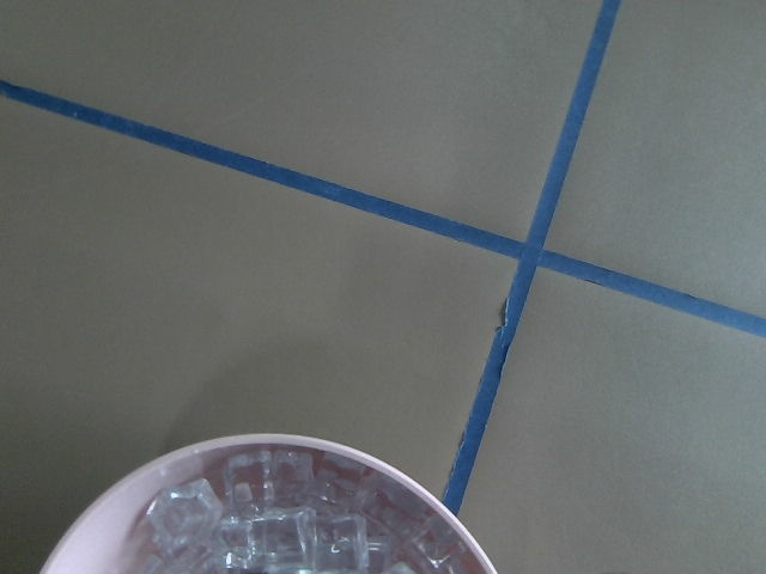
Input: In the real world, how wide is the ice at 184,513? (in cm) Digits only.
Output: 3.1
